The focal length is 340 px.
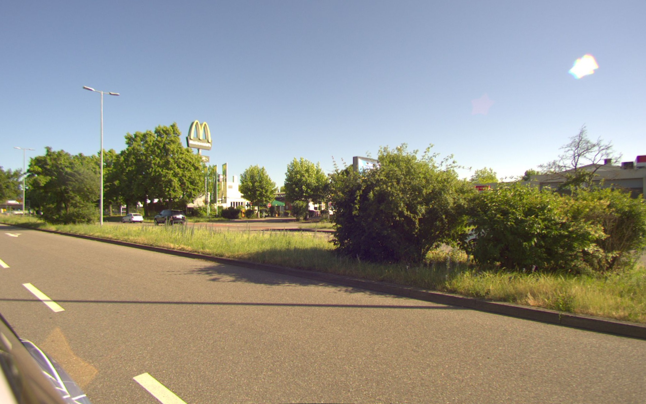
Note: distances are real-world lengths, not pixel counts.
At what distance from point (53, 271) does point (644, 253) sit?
12.4m

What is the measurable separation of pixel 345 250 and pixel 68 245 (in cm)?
1297

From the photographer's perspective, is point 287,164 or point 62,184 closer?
point 62,184

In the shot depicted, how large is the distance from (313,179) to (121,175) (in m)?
42.5

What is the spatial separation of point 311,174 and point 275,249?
34631 millimetres

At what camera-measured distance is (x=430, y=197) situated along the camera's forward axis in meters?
6.59

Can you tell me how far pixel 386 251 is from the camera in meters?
7.16

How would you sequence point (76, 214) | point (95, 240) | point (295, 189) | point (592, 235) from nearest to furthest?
point (592, 235) < point (95, 240) < point (76, 214) < point (295, 189)

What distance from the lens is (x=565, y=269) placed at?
5.81 m

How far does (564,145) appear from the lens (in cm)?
2271

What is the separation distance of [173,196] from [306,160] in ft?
78.1

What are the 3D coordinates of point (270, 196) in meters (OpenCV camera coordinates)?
(-7.17, -0.70, 50.84)

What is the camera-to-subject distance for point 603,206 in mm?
5460

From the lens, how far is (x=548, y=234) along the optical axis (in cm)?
562

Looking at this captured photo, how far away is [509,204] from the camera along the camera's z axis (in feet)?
19.6

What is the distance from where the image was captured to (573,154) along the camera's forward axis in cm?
2199

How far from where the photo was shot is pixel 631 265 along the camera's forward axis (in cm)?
576

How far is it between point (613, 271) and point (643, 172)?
3369cm

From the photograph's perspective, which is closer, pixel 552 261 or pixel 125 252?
pixel 552 261

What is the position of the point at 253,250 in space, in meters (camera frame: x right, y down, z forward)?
(-1.73, 1.31, 9.05)

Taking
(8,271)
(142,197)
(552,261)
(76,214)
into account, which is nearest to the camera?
(552,261)

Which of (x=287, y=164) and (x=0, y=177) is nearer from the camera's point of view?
(x=287, y=164)

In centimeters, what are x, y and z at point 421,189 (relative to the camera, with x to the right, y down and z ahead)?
(195, -21, 631)
